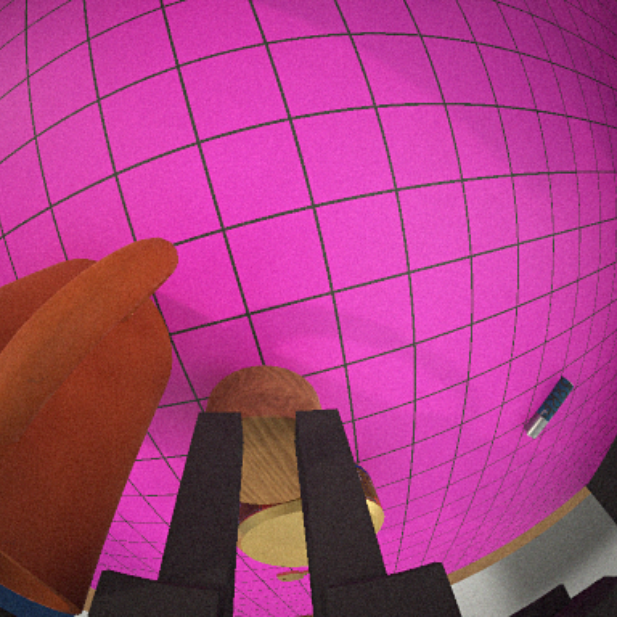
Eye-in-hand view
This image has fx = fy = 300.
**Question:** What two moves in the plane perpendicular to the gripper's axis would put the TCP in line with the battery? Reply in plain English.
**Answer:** Translate 8.1 inches to the right and 1.8 inches down.

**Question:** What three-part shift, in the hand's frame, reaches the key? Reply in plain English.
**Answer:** 1.0 inches to the right, 9.4 inches down and 1.2 inches forward from the fingertips.

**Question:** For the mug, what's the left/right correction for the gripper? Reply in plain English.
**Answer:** 1.7 inches to the left to line up with the mug.

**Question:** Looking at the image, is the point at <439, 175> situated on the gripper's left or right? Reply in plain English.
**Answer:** Confirmed: right.

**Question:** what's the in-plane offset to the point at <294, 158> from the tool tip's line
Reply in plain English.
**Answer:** I'd say 0.4 inches to the right and 3.4 inches up.

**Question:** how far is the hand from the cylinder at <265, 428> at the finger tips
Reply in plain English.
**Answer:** I'd put it at 0.1 inches.

